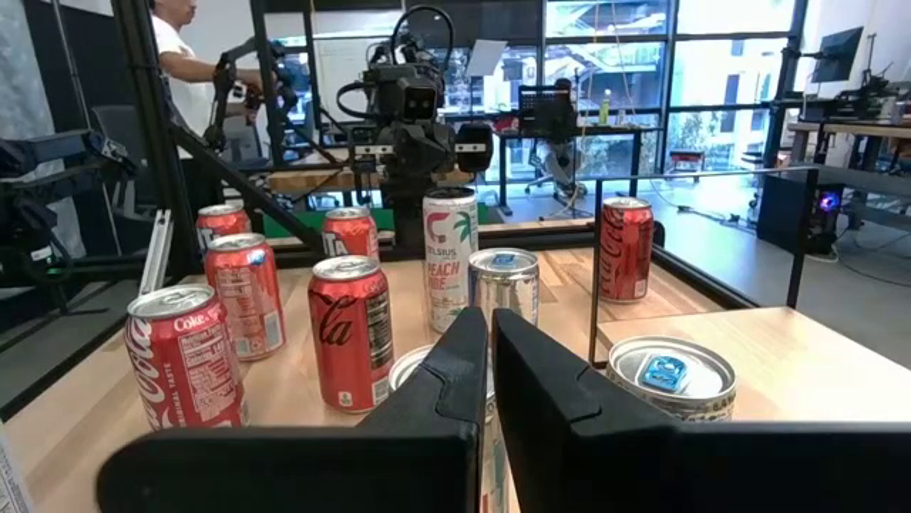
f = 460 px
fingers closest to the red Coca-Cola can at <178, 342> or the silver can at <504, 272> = The silver can
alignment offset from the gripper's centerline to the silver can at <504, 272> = Right: 2.4 cm, then down: 6.8 cm
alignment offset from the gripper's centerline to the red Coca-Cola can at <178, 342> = Left: 19.2 cm, then down: 10.4 cm
